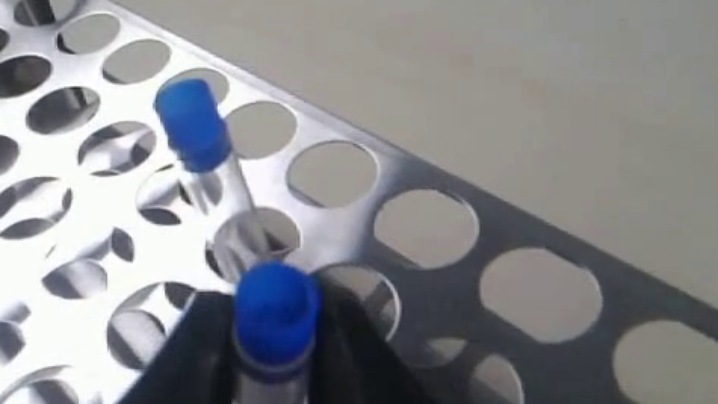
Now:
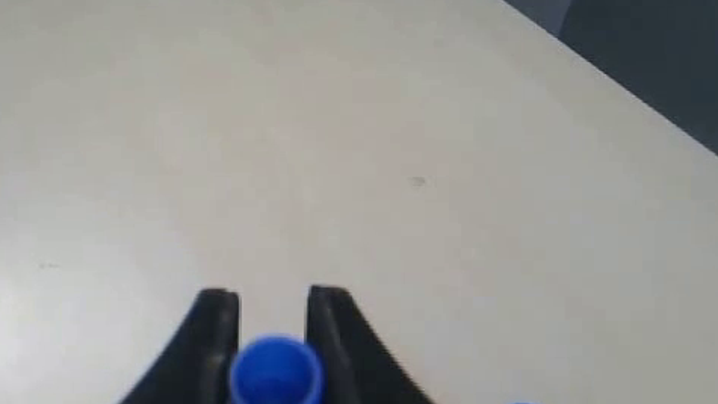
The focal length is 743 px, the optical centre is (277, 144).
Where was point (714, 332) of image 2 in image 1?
out of view
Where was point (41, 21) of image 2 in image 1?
out of view
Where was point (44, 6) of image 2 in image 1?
out of view
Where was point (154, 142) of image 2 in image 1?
out of view
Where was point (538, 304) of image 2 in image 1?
out of view
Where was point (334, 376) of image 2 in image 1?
on the gripper
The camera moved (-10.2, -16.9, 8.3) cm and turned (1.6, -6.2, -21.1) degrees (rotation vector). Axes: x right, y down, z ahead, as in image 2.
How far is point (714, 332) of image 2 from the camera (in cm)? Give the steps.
Match in image 1: out of view, so can't triangulate
Depth by eye ≈ 35.9 cm
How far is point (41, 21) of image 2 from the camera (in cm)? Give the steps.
Match in image 1: out of view, so can't triangulate
Depth by eye ≈ 52.2 cm
